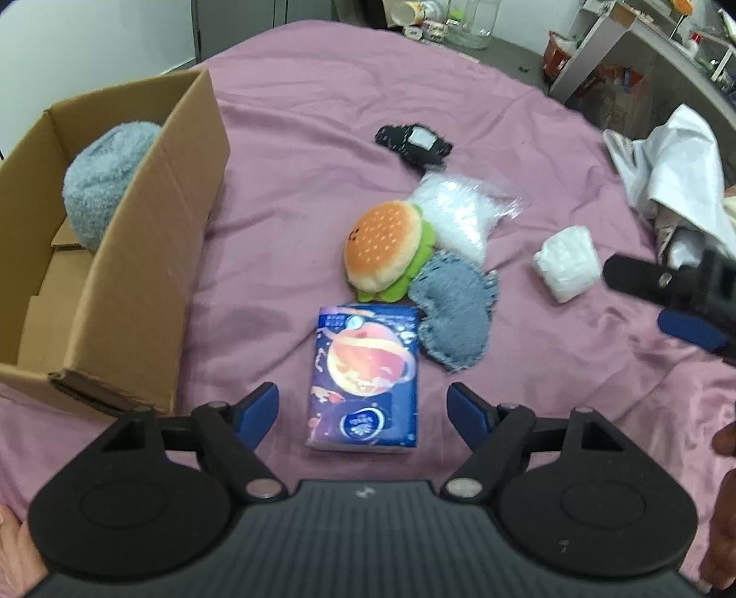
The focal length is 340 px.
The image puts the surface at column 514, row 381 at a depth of 7 inches.
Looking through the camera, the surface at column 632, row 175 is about 13 inches away.
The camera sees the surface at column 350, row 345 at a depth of 7 inches.
